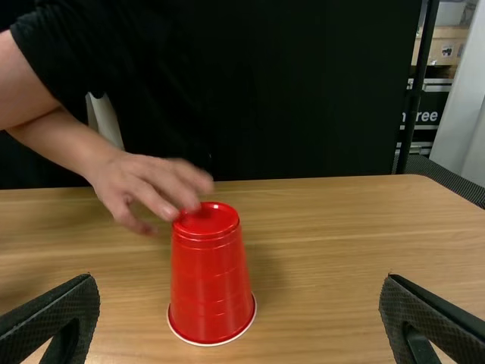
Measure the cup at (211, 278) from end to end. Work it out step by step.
Real size ≈ 13.6 cm
Edges: (211, 202), (211, 345)
Size in pixels = 345 - 202 = 143 px
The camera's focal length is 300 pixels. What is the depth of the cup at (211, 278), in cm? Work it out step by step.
Distance from the camera = focal length × real size / size in pixels = 300 × 13.6 / 143 = 28.5 cm
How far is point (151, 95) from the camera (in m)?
0.610
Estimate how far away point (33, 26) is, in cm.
34.2
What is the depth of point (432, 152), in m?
2.074
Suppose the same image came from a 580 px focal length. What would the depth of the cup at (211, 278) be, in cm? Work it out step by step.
Distance from the camera = focal length × real size / size in pixels = 580 × 13.6 / 143 = 55.2 cm
